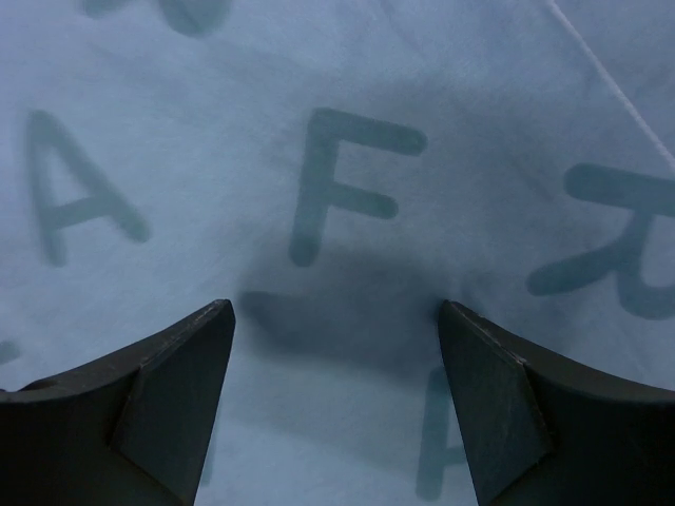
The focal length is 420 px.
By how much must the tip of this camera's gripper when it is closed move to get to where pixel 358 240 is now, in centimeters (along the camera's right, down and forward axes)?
(0.9, -2.5, 0.2)

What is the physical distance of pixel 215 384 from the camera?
12.8cm

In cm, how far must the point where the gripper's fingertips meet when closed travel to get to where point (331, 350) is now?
2.3

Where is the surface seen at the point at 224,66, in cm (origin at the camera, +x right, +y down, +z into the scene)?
(-3.8, -6.4, 14.3)

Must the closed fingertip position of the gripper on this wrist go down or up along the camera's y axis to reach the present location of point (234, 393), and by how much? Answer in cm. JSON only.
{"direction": "down", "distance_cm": 4.0}

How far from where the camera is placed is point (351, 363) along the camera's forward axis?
0.16 metres

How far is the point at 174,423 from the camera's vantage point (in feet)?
0.32

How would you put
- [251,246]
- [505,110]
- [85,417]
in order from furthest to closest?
1. [251,246]
2. [505,110]
3. [85,417]

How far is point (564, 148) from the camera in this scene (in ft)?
0.44

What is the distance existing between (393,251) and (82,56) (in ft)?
0.44

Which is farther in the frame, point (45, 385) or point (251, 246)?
point (251, 246)

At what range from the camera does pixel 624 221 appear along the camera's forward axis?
136 millimetres

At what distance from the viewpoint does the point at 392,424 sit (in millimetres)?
168

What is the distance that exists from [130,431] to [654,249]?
6.32 inches

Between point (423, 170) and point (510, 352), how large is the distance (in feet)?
0.23

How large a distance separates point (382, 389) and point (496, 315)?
5.3cm

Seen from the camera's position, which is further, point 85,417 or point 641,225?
point 641,225

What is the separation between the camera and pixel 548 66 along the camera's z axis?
0.420ft

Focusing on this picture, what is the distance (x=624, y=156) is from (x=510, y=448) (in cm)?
10.1

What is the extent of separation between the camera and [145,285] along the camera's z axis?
168 mm

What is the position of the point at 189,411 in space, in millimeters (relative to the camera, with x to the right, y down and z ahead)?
(-37, 41, 106)

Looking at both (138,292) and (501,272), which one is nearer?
(501,272)

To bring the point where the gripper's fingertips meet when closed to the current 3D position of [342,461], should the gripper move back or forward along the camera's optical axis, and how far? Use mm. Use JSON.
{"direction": "forward", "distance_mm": 27}

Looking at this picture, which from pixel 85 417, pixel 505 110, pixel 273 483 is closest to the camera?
pixel 85 417

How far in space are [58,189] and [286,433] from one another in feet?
0.45

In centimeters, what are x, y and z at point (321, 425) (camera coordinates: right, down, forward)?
(-0.5, 7.3, 17.3)

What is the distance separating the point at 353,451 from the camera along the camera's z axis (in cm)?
17.4
